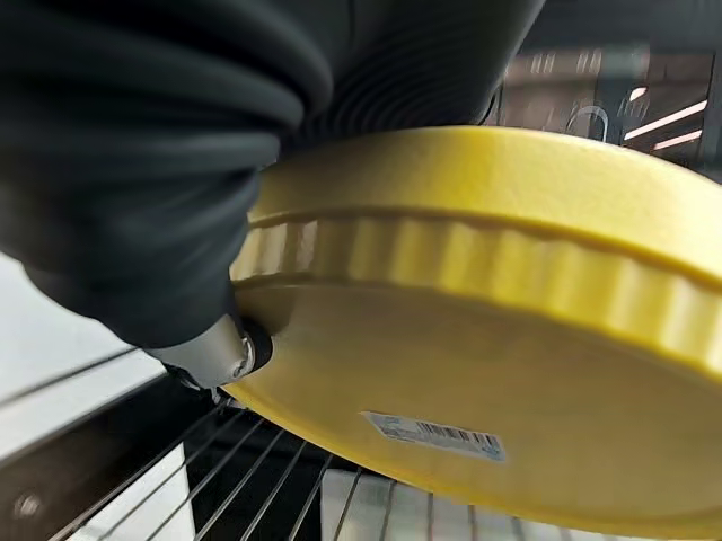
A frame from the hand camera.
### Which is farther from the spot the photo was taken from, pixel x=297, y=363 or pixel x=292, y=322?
pixel x=297, y=363

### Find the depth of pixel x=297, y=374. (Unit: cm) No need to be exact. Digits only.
16

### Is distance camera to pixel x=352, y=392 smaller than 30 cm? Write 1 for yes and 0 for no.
1

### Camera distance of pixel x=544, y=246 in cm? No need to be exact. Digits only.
6

